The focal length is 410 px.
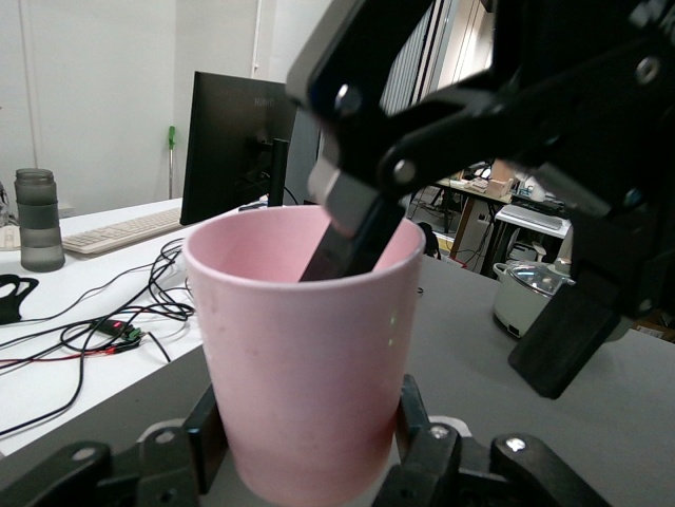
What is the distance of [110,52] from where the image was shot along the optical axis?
2.102 m

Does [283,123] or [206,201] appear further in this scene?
[283,123]

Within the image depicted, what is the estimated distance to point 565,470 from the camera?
0.097 metres

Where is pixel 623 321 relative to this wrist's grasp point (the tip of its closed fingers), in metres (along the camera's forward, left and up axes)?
(0.003, -0.127, 0.036)

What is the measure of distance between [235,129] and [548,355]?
0.886 m

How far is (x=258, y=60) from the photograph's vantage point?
2.183 m

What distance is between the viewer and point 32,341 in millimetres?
683

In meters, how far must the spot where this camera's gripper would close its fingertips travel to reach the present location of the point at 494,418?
0.656

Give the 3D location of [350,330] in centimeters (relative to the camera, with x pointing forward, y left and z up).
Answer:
(9.3, -0.2, -1.6)

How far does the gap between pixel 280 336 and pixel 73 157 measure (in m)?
2.502

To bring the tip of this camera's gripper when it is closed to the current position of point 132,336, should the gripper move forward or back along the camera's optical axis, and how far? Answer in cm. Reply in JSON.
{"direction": "forward", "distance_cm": 56.9}

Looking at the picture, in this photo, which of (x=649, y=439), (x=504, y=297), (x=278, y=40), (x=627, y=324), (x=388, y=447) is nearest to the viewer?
(x=388, y=447)

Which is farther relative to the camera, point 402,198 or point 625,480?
point 625,480

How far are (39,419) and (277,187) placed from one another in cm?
71.7

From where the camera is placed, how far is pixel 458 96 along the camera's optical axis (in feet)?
0.354

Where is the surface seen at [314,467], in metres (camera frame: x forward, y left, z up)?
(0.114, 0.007, -0.059)

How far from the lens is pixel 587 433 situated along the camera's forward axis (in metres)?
0.724

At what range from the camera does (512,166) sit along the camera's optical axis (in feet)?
0.381

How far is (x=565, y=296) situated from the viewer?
18.8cm

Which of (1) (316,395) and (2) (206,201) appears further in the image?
(2) (206,201)

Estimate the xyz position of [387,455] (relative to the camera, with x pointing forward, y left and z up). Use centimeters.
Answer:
(13.6, -1.6, -6.6)

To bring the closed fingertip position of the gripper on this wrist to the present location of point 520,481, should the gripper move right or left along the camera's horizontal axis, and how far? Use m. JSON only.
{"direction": "right", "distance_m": 0.052}

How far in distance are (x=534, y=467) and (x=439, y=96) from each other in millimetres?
97

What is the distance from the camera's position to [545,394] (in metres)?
0.186

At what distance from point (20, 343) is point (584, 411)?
1019mm

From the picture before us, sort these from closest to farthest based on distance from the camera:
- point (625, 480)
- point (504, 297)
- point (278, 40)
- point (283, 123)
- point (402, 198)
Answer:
point (402, 198) → point (625, 480) → point (504, 297) → point (283, 123) → point (278, 40)

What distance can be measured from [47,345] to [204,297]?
755mm
